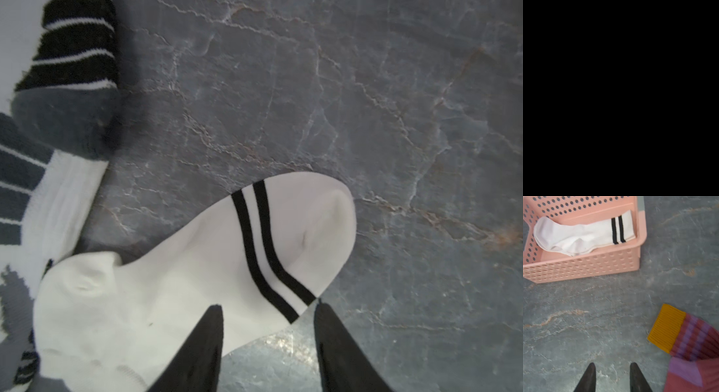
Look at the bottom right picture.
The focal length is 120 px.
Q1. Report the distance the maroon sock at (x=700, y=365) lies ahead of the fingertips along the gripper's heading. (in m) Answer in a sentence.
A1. The axial distance from the jaws to the maroon sock at (x=700, y=365) is 0.051 metres.

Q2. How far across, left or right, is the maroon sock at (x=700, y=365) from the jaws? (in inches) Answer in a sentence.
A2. Measured left/right from the fingertips, the maroon sock at (x=700, y=365) sits 4.7 inches to the right.

